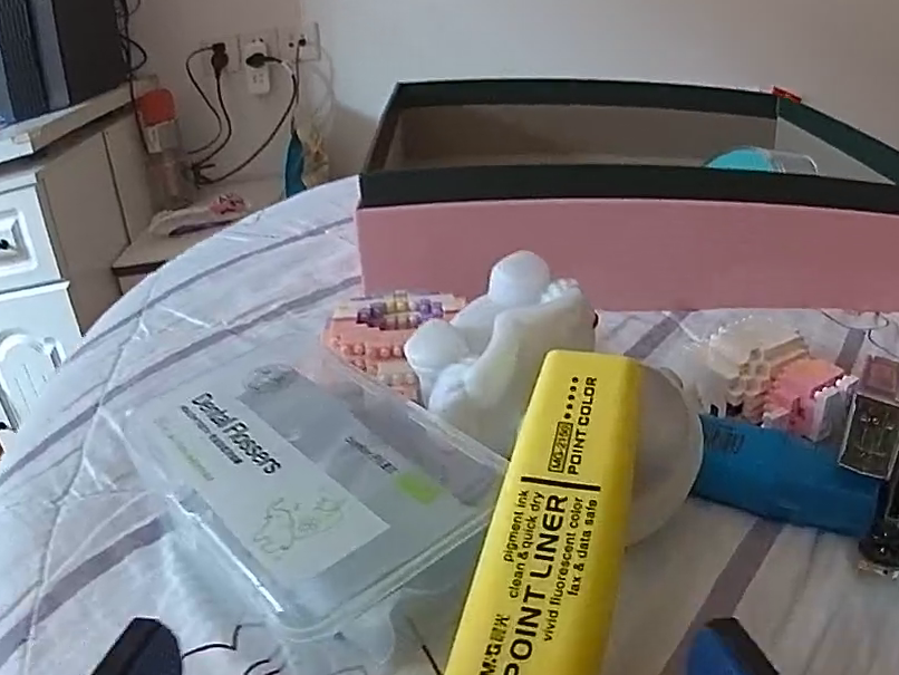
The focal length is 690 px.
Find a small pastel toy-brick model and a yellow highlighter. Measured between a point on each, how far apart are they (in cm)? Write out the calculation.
Small pastel toy-brick model: at (367, 333), depth ≈ 21.2 cm
Yellow highlighter: at (529, 645), depth ≈ 10.0 cm
Offset in the image plane ≈ 7.2 cm
Depth offset = 21.2 - 10.0 = 11.2 cm
Straight-line distance = √(offset in the image plane² + depth offset²) = √(7.2² + 11.2²) = 13.3 cm
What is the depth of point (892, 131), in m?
1.315
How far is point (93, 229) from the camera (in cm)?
107.5
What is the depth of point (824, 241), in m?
0.243
